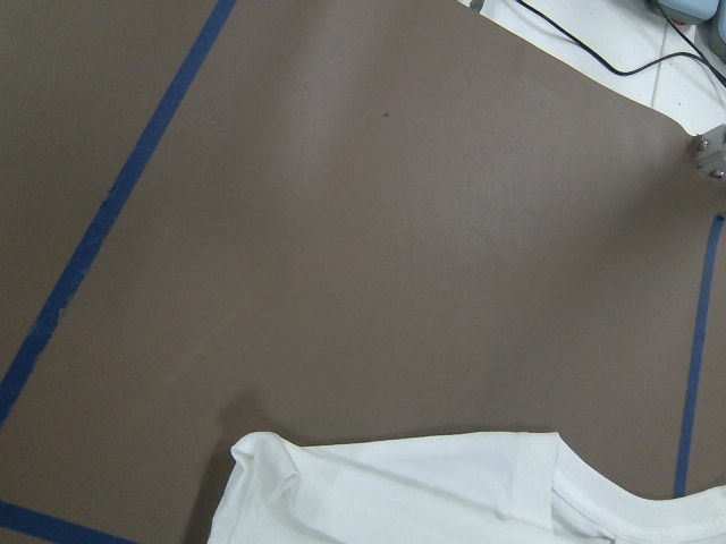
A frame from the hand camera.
**closer one? the spot at 656,296 / the spot at 41,244**
the spot at 41,244

**Need to know if the spot at 419,48 is further from the camera than the spot at 422,423. Write 1 for yes and 0 for no.**
1

**how far is the spot at 422,423 from the spot at 266,353 in real life
Measure in inches.**
3.9 inches

**I'd like to know the distance between the spot at 372,186 and the spot at 419,48. Measure in inches.**
4.5 inches

**How far is the spot at 19,353 from where the picture was taken in inches?**
9.9 inches

